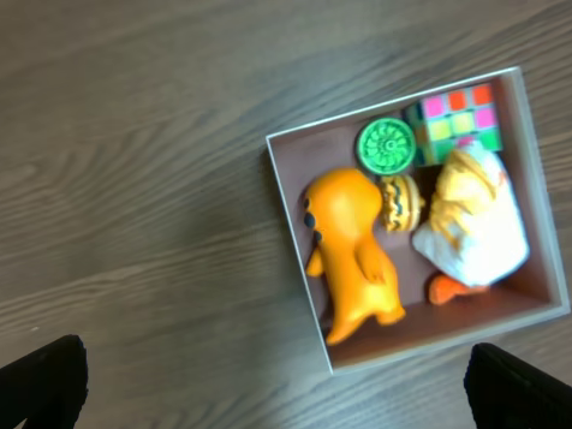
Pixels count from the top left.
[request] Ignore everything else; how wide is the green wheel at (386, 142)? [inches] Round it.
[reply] Around 2 inches
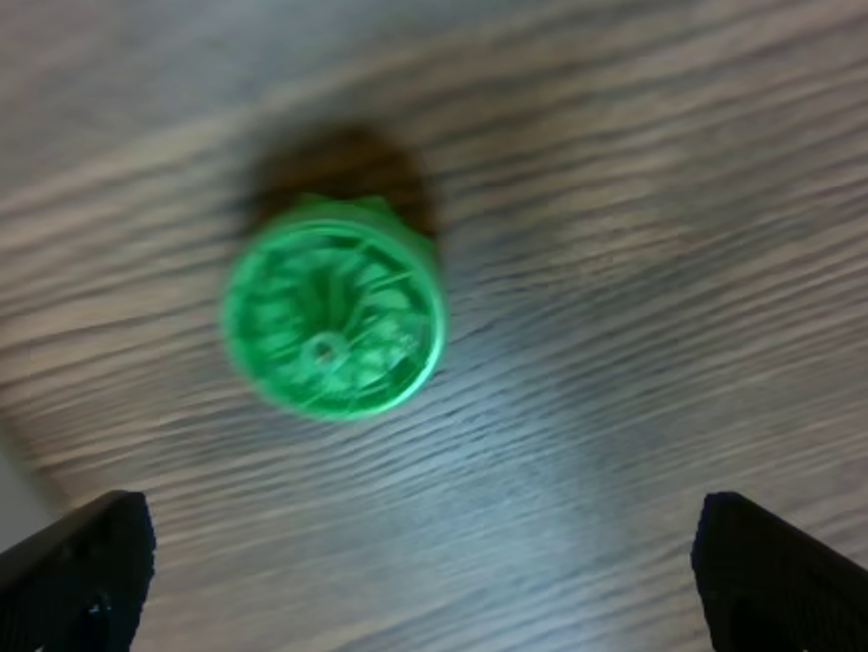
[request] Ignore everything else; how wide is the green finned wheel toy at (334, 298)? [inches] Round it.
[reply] Around 2 inches
